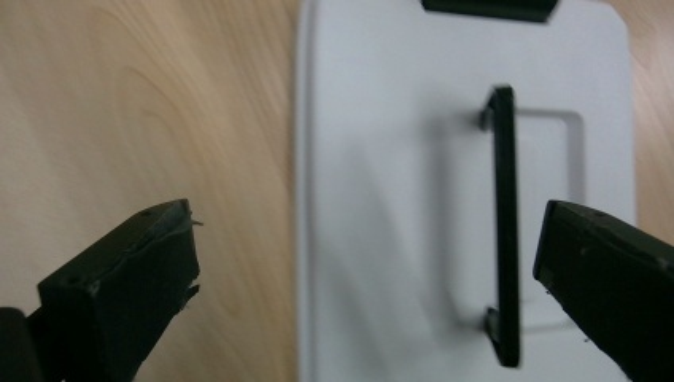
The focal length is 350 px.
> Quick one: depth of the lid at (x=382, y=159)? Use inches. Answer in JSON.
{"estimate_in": 6.1}
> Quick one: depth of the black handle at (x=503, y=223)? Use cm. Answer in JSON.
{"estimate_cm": 12.5}
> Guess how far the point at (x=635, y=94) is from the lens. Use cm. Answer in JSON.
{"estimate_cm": 21.7}
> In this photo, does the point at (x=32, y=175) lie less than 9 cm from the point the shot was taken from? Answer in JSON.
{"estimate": false}
